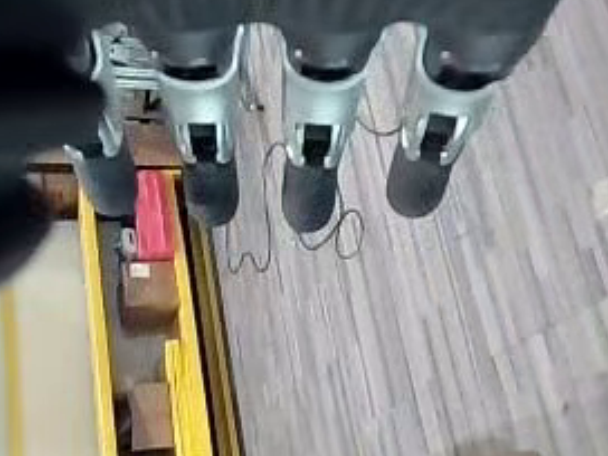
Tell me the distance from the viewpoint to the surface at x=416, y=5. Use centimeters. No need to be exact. 11 centimeters.
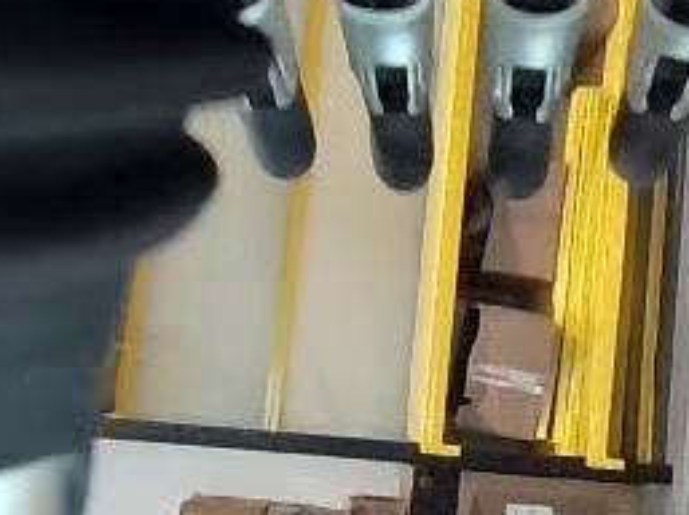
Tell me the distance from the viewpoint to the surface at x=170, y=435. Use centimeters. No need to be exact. 182 centimeters.
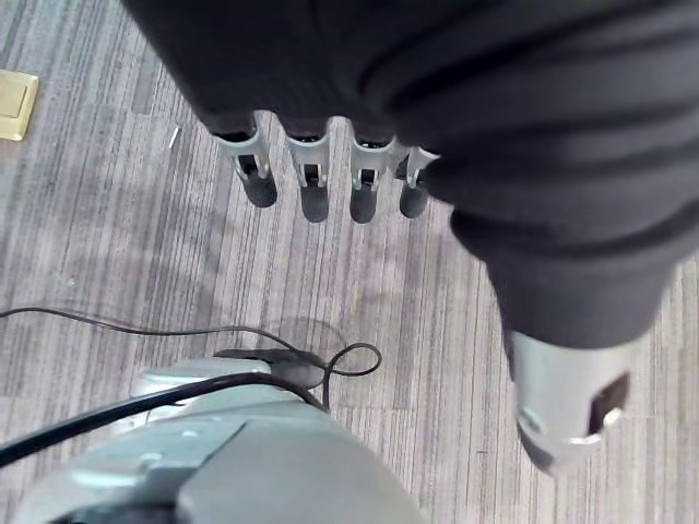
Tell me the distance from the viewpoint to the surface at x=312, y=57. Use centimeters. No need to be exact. 7 centimeters.
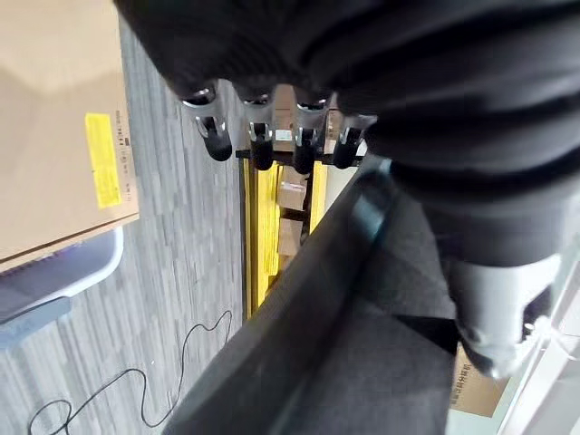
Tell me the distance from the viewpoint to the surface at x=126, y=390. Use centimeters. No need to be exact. 118 centimeters.
